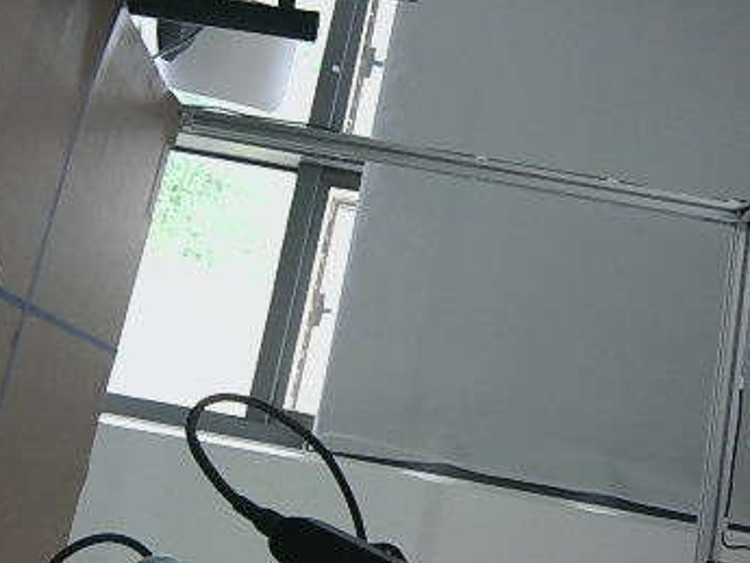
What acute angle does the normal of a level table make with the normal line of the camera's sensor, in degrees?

Roughly 87°

